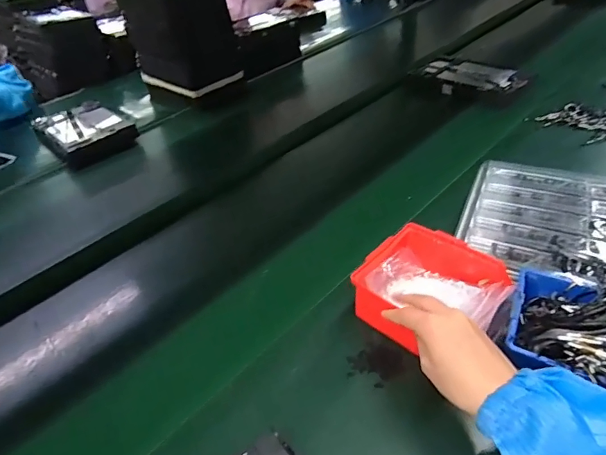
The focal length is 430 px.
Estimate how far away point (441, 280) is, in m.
0.441
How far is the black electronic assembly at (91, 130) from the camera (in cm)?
95.3
